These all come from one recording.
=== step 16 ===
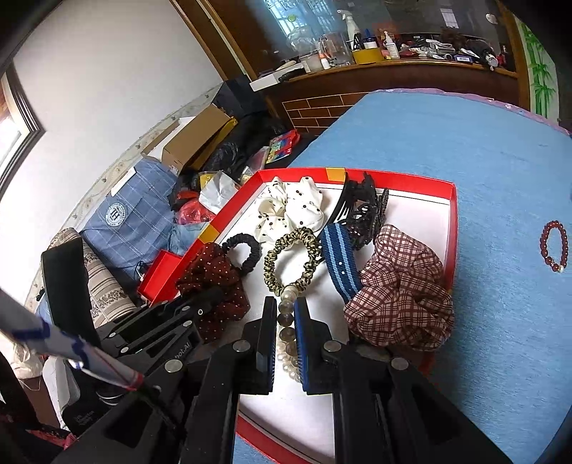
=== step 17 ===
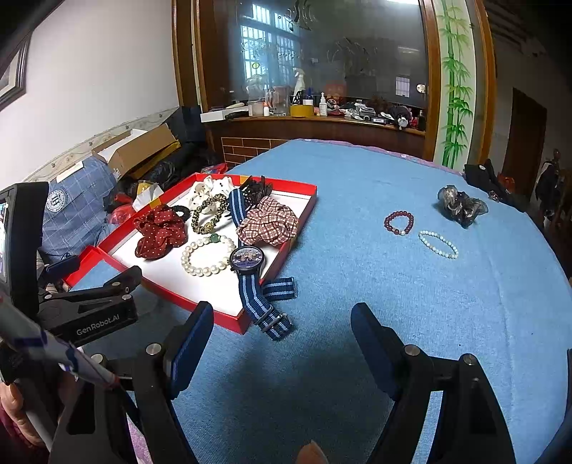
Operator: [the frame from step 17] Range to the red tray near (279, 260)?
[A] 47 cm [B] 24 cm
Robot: B
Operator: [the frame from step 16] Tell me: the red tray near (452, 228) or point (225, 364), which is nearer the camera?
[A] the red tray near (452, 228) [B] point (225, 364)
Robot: B
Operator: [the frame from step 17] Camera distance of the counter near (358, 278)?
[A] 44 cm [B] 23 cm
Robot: B
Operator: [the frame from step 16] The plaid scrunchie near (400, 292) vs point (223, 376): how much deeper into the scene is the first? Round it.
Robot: 5 cm
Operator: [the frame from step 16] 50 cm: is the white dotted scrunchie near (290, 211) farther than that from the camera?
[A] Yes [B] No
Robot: B
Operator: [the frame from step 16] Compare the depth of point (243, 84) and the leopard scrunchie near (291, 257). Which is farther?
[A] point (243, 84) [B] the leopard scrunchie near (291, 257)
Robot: A
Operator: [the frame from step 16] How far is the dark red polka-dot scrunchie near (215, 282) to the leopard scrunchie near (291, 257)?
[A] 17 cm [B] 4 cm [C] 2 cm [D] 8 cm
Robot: D
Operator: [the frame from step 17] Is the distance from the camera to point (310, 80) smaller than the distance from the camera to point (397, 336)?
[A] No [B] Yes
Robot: A
